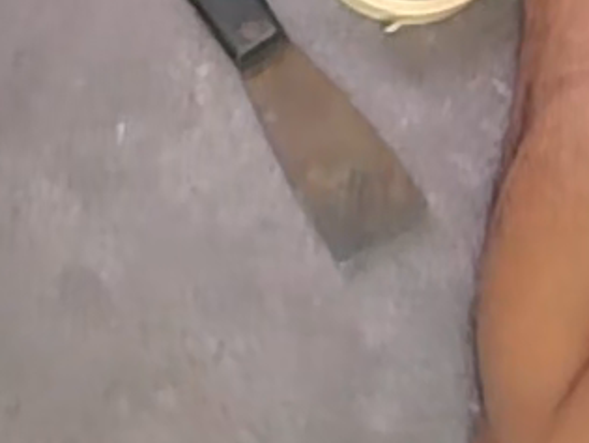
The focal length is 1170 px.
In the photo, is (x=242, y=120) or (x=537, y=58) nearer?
(x=537, y=58)

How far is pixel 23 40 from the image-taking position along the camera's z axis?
1.752 feet

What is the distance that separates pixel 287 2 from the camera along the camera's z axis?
546 millimetres

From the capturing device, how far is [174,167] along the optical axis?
535 millimetres

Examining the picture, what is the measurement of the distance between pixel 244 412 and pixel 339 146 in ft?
0.416

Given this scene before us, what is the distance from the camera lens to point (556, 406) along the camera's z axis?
1.386 ft

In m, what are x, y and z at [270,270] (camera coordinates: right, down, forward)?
(-0.011, 0.022, 0.535)

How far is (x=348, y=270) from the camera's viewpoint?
53.3cm

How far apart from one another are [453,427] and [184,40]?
21.3 centimetres

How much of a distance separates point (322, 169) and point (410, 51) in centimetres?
7.1

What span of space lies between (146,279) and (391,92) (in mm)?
143

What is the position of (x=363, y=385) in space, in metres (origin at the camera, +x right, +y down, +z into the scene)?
(0.030, 0.073, 0.530)

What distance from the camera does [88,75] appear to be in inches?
21.03

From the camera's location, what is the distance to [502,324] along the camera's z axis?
0.443 m

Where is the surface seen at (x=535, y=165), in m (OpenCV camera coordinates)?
(0.091, -0.021, 0.450)

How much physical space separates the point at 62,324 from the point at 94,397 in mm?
35

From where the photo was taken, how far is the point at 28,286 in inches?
20.66

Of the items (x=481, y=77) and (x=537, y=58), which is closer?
(x=537, y=58)

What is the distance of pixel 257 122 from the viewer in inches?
21.26

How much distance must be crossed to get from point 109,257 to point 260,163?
0.267 feet
